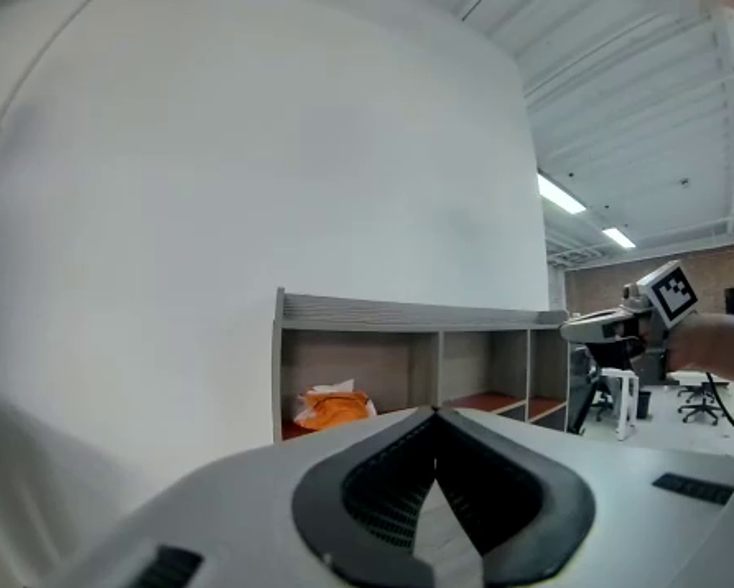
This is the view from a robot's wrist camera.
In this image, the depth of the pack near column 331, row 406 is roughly 0.479 metres.
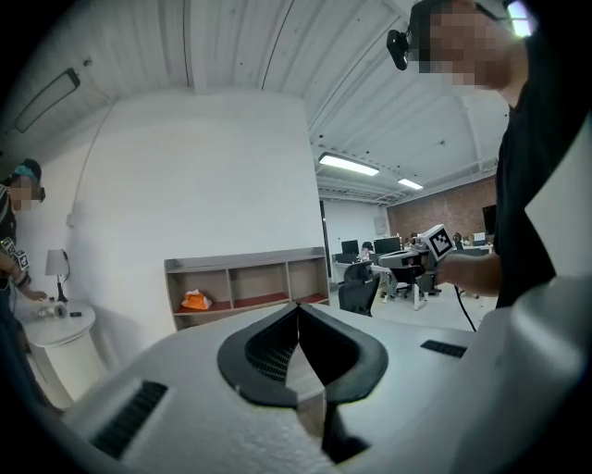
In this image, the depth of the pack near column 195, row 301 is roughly 0.600 metres.
